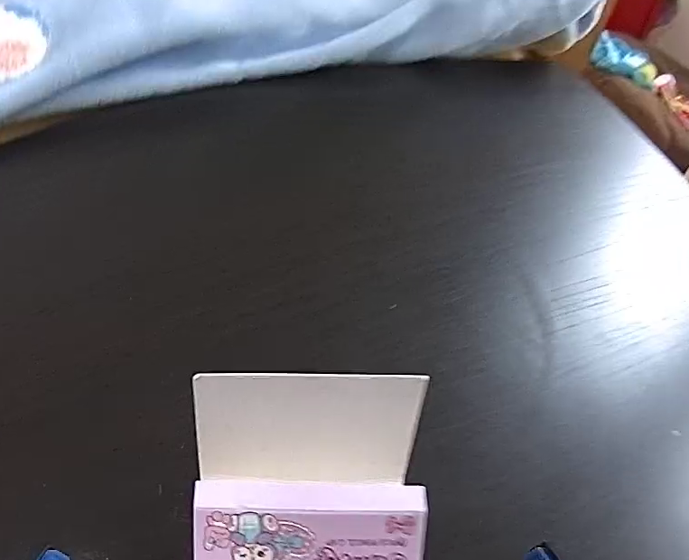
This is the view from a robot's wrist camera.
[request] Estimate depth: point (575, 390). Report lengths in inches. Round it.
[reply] It's about 8 inches away.
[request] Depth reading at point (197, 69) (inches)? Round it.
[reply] That's 11 inches.
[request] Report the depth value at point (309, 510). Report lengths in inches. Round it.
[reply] 5 inches, roughly.
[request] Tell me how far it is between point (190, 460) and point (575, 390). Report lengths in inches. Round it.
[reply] Around 6 inches.
